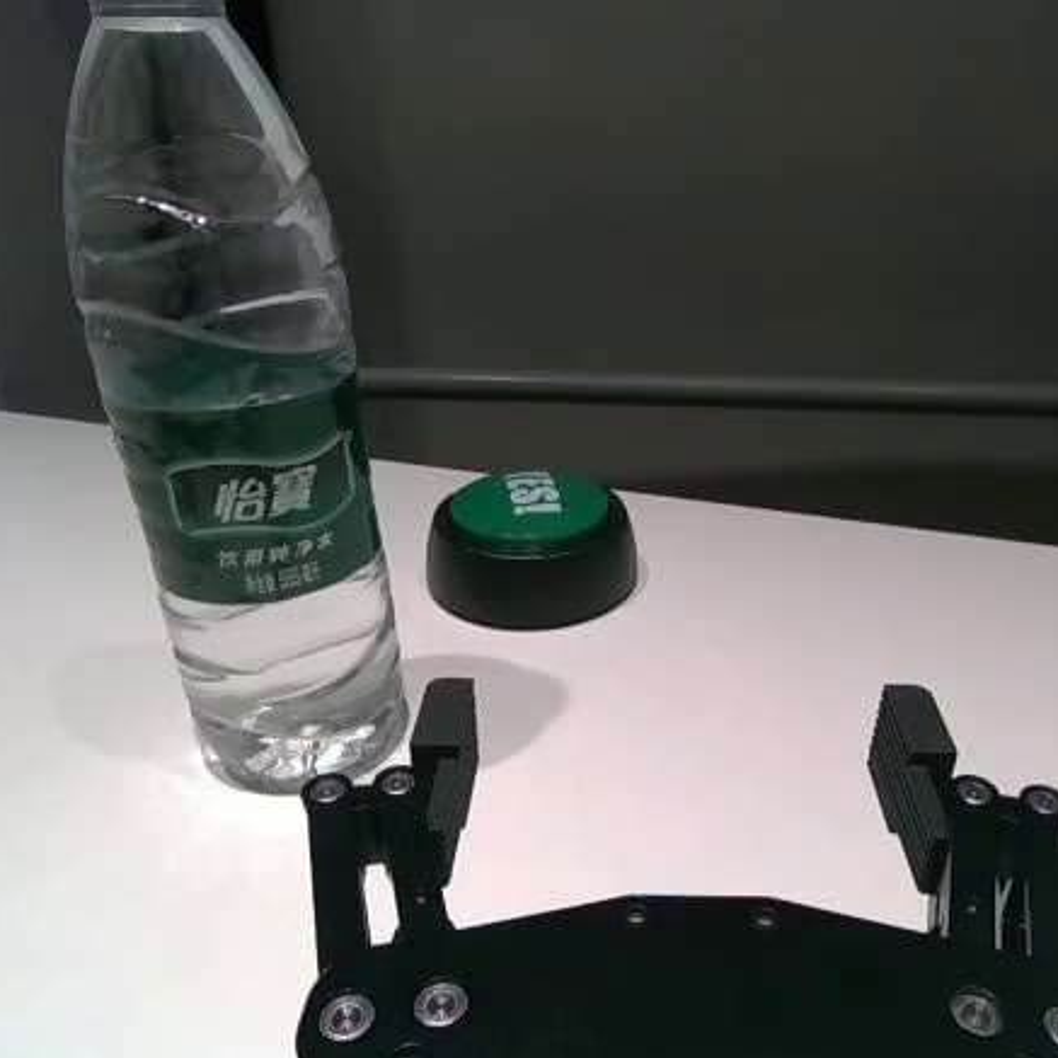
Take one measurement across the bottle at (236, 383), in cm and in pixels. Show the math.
Physical size ≈ 5.8 cm
Edges: (111, 415), (355, 354)
Size in pixels = √((355 − 111)² + (415 − 354)²) = 252 px
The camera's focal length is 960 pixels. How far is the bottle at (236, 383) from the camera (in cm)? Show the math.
Depth = focal length × physical size ÷ size in pixels = 960 × 5.8 ÷ 252 = 22.1 cm
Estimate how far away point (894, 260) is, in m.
0.801
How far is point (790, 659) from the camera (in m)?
0.336
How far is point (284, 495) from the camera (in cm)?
22.9
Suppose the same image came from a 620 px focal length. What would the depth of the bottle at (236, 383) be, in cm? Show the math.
Depth = focal length × physical size ÷ size in pixels = 620 × 5.8 ÷ 252 = 14.3 cm
